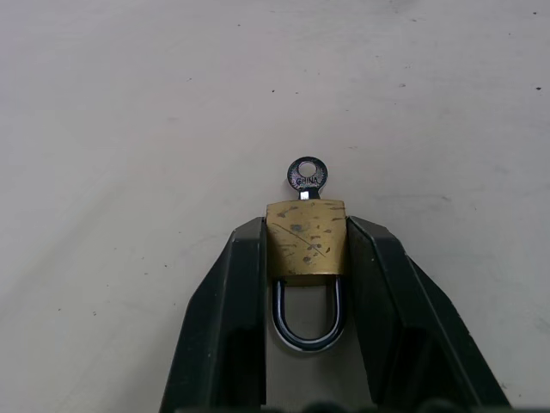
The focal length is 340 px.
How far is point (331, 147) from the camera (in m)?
0.112
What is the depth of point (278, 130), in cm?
11.8
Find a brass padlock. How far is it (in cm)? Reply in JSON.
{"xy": [306, 227], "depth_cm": 9.1}
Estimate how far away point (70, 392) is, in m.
0.082
